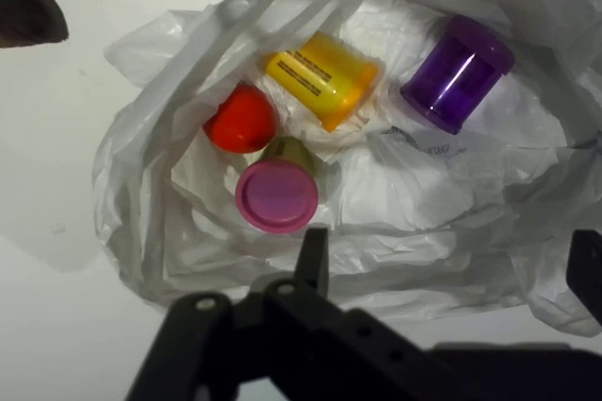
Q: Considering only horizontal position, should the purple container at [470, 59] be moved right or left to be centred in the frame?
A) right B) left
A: B
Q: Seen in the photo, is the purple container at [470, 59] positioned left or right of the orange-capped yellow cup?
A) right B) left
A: A
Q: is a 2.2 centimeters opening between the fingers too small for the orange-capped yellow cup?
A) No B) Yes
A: B
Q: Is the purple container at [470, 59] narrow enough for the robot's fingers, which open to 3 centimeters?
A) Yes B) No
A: B
